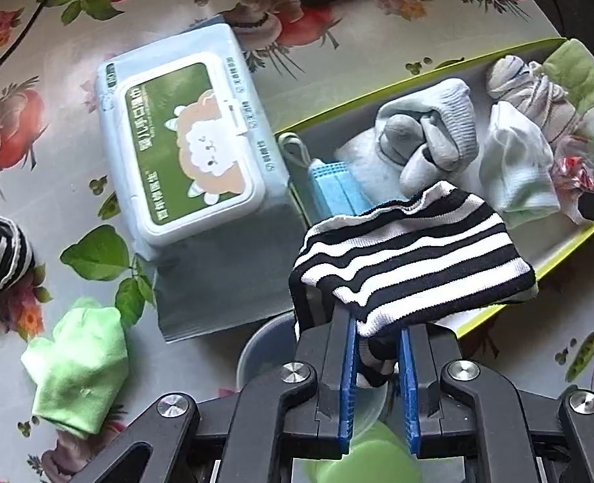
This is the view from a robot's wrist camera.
distance camera to the green cylinder at 369,476: 168 millimeters
distance camera to the black-and-white striped sock at 413,258: 110 millimeters
distance camera to pixel 57,208: 240 millimeters
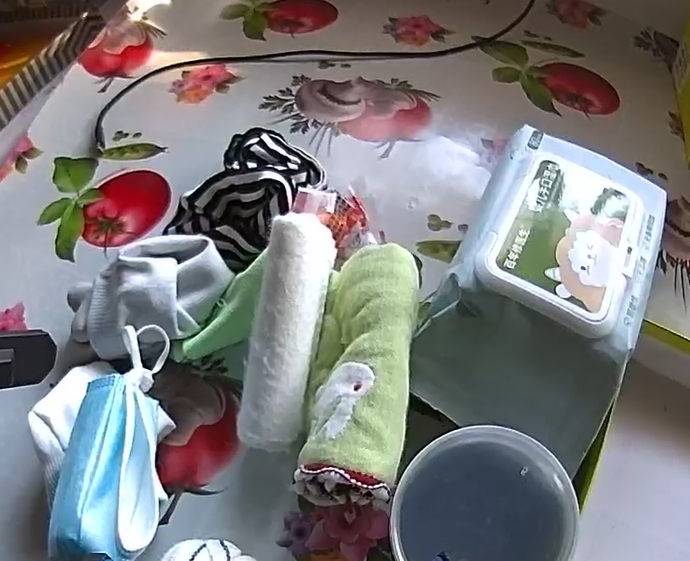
distance camera to pixel 465,333: 231 millimeters
distance camera to the mask at 102,472: 196 millimeters
distance camera to pixel 412,290: 240 millimeters
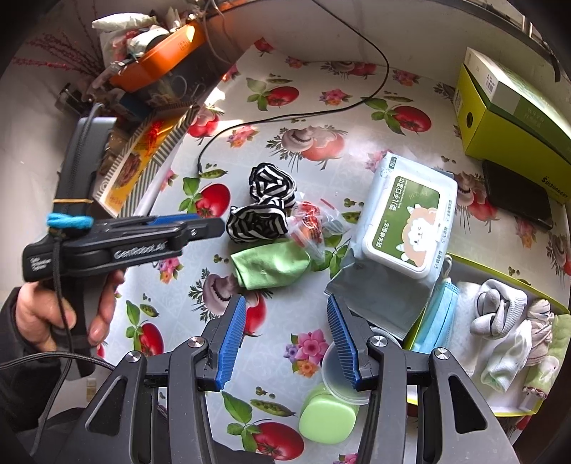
distance camera to pixel 384,164: 201 millimeters
distance camera to pixel 116,163: 475 millimeters
distance camera to pixel 299,236: 228 millimeters
